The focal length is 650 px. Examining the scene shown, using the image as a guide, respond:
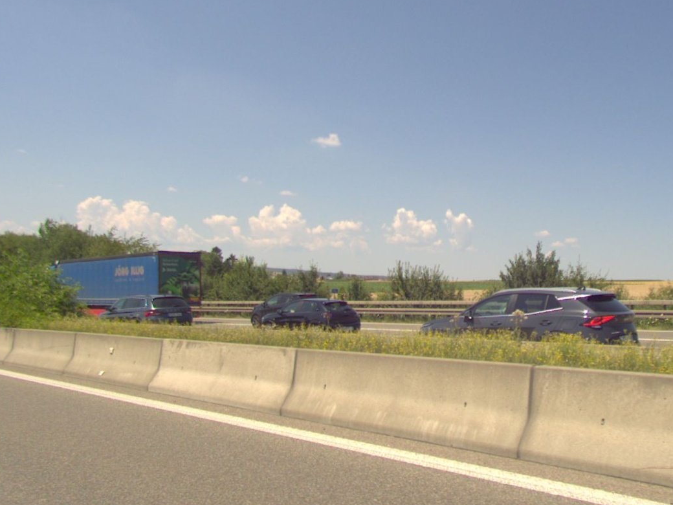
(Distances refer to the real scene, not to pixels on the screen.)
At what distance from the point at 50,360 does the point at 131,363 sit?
11.0 ft

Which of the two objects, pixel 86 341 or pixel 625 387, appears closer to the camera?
pixel 625 387

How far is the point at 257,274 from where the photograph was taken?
165ft

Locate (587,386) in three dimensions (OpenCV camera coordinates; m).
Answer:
(2.17, 1.12, 5.32)

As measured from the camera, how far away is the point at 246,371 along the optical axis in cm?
893

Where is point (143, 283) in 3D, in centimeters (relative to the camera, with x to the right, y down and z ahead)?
(-1048, 171, 3726)

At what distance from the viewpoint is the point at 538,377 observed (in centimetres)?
566

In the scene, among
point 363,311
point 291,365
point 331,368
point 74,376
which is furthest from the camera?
point 363,311

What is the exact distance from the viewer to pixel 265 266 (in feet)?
169

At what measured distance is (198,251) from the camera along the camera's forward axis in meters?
37.7

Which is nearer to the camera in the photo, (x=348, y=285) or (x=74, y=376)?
(x=74, y=376)

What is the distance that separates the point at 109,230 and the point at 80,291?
59.8 meters

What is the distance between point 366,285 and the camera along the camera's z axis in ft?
135

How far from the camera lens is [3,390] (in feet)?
37.7

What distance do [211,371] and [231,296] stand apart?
4099 centimetres

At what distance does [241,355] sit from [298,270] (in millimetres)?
37642

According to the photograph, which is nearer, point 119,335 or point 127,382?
point 127,382

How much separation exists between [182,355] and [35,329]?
278 inches

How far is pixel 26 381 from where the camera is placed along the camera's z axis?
12.4 metres

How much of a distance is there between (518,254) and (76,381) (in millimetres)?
25579

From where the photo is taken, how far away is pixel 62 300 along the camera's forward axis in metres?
17.8

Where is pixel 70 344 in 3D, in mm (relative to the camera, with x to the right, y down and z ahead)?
(-5222, 1805, 13537)

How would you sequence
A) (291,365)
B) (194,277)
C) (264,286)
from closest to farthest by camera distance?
(291,365)
(194,277)
(264,286)
